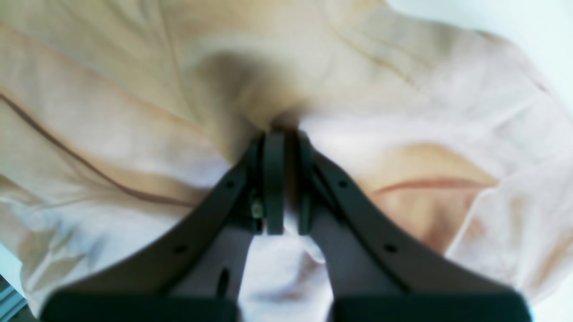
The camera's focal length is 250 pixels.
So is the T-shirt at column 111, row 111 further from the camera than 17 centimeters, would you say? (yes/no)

no

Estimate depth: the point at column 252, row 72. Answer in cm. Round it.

12

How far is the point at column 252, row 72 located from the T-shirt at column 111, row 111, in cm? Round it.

8

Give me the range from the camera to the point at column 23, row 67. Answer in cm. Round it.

12

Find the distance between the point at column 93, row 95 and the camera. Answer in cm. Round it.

12

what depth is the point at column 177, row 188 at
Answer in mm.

126

